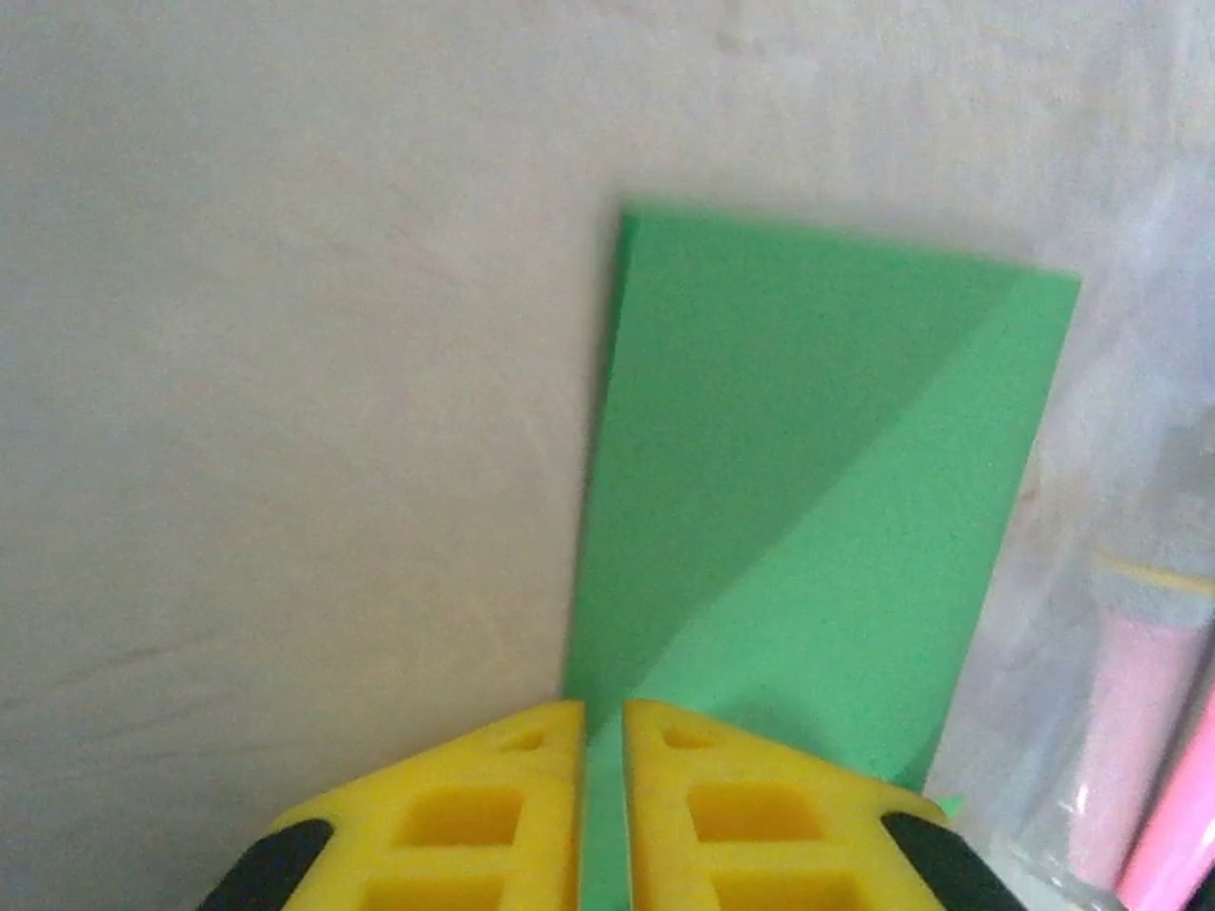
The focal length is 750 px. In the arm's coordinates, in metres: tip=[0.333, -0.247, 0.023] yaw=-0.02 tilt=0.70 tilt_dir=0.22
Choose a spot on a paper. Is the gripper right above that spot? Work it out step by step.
Paper: at (824, 399)
Where the gripper would land: (582, 723)
Error right in the image ≈ 0.033 m
Error up in the image ≈ 0.040 m
Image right, in the arm's axes = (cos(yaw), sin(yaw)) = (cos(-0.02), sin(-0.02)) = (1.000, -0.020)
Image up, in the arm's axes = (-sin(yaw), cos(yaw)) = (0.020, 1.000)
Move = error right × image right + error up × image up = 0.033 × (1.000, -0.020) + 0.040 × (0.020, 1.000) = (0.034, 0.039) m
Goal = tip + move = (0.333, -0.247) + (0.034, 0.039) = (0.367, -0.208) m
Length of the move = √(0.034² + 0.039²) = 0.052 m
Lined up (within 0.02 m)? 0.052 ≥ 0.02, so no
